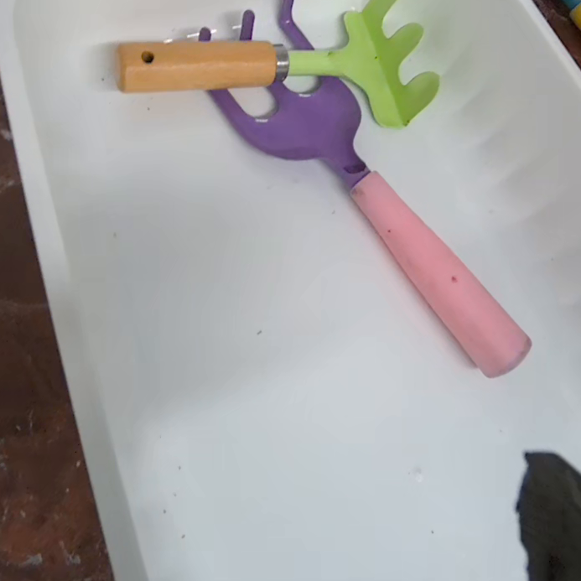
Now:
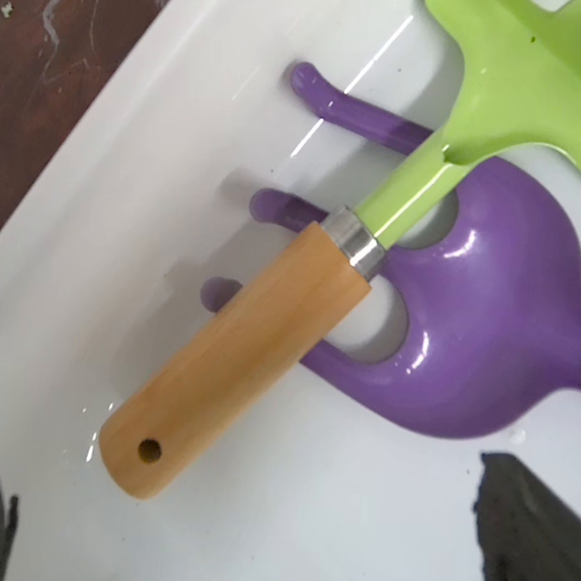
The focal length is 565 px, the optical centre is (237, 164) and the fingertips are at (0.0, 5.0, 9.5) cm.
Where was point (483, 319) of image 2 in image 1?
[305, 126]
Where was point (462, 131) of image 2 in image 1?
[336, 60]
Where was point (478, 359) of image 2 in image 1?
[294, 137]
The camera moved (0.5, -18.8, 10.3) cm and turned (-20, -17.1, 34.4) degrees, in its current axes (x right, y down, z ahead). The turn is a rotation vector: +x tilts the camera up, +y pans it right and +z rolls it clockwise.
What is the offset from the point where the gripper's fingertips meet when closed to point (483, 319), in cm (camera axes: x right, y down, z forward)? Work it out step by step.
Same point in image 1: (305, 126)
Lens distortion: small
Without the rotation = (305, 126) rotated by (20, 17.1, -34.4) degrees = (389, -182)
Parallax in y = -182 - 319 = -501 px
Pixels from centre = -182 - 164 = -346 px
Depth = (focal length * move down - pixels from centre * move ahead) / parallax = (565 * (-18.8) - (-346) * 10.3) / (-501) = (-10622 - (-3563.8)) / (-501) = -7058.2 / (-501) = 14.1 cm
Right of the camera ≈ 6.1 cm
Down from the camera ≈ 3.6 cm
From the fingertips = (right, down, depth) - fingertips = (6.1, 3.6, 14.1) - (0.0, 5.0, 9.5) = (6.1, -1.4, 4.6) cm
If I closed now, would that point be between the fingertips? no
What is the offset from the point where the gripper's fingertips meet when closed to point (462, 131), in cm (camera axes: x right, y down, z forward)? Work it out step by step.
Same point in image 1: (336, 60)
Lens distortion: small
Without the rotation = (336, 60) rotated by (20, 17.1, -34.4) degrees = (379, -286)
Parallax in y = -286 - 131 = -417 px
Pixels from centre = -286 - 164 = -450 px
Depth = (focal length * move down - pixels from centre * move ahead) / parallax = (565 * (-18.8) - (-450) * 10.3) / (-417) = (-10622 - (-4635)) / (-417) = -5987 / (-417) = 14.4 cm
Right of the camera = (x - centre x) * depth / focal length = (462 - 237) * 14.4 / 565 = 5.7 cm
Down from the camera = (y - centre y) * depth / focal length = (131 - 164) * 14.4 / 565 = -0.8 cm
From the fingertips = (right, down, depth) - fingertips = (5.7, -0.8, 14.4) - (0.0, 5.0, 9.5) = (5.7, -5.8, 4.9) cm
If I closed now, would that point be between the fingertips? no
